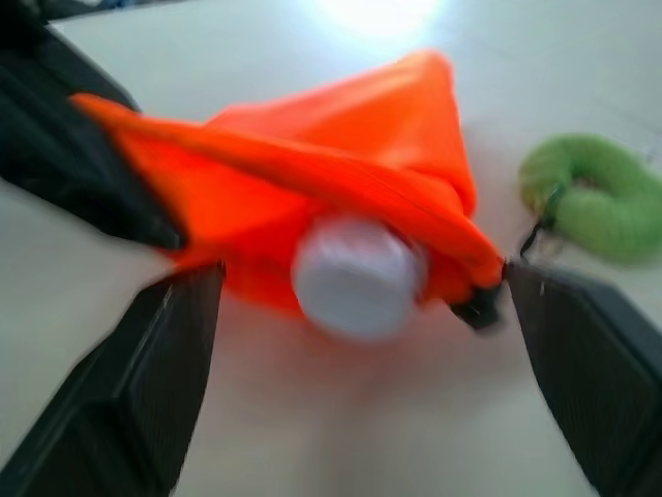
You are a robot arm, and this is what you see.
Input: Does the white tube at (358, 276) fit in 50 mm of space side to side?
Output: yep
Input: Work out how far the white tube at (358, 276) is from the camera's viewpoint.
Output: 3.7 in
